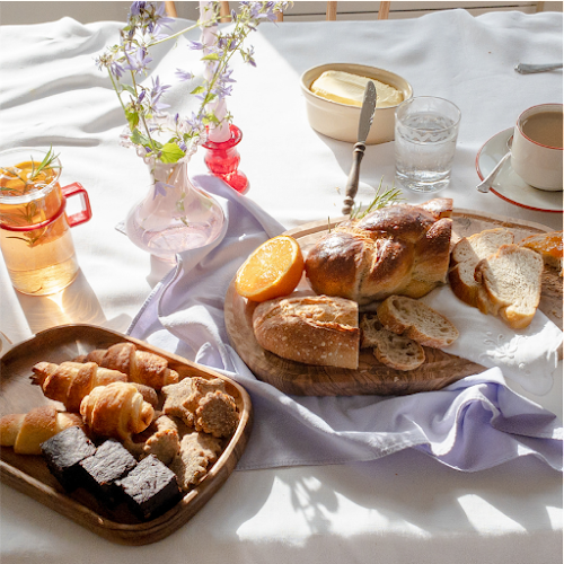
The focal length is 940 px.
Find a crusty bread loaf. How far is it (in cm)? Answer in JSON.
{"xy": [384, 253], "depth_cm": 94.7}
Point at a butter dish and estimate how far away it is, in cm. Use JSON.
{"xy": [350, 112], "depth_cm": 118.9}
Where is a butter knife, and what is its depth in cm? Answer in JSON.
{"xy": [360, 146], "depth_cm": 113.9}
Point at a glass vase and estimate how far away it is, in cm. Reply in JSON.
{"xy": [173, 213], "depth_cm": 103.5}
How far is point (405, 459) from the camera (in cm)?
87.6
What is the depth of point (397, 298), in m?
0.956
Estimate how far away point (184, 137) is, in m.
0.949
